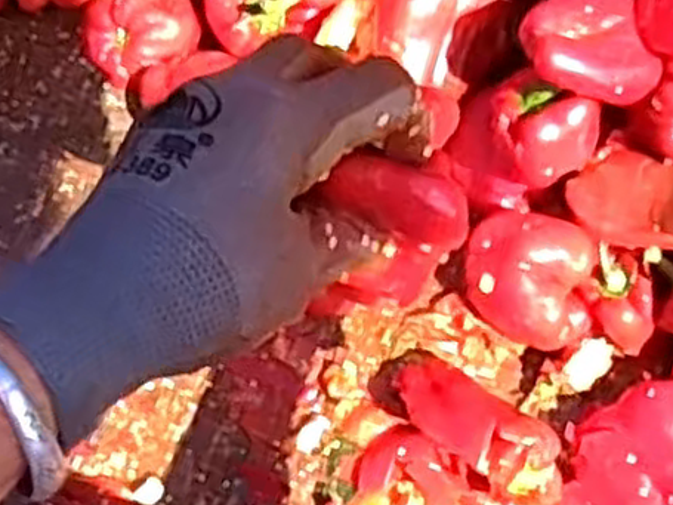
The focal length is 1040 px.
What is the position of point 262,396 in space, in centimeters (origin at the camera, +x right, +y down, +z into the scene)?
(-5.3, 10.2, 74.9)

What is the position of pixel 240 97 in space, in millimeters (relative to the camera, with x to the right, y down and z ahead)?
(-28, -46, 306)

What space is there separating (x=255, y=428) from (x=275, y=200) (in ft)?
1.512

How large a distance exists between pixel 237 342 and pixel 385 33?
0.491 meters

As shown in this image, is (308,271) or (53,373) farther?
(308,271)

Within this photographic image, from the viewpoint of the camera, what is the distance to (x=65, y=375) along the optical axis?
0.897 ft

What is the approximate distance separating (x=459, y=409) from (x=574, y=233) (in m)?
0.148

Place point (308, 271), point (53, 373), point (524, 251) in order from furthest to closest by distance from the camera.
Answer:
point (524, 251)
point (308, 271)
point (53, 373)

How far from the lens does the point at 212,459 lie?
735 mm

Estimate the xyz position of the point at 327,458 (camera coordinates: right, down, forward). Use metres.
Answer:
(-0.006, 0.142, 0.728)

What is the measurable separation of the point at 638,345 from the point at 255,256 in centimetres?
50.2

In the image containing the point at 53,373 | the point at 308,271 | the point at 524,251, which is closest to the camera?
the point at 53,373

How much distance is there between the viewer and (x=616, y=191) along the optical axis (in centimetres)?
73.2

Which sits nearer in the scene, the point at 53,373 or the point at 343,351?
the point at 53,373

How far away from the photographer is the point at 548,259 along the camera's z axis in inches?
28.60

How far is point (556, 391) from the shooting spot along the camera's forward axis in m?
0.745

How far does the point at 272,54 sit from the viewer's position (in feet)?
1.131

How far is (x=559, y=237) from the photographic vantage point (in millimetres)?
729

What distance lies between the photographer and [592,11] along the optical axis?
68.4 cm

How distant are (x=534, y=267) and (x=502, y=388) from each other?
0.326ft

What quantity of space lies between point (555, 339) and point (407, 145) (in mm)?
428

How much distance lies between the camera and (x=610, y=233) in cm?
72.9

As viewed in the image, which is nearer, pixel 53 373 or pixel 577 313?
pixel 53 373
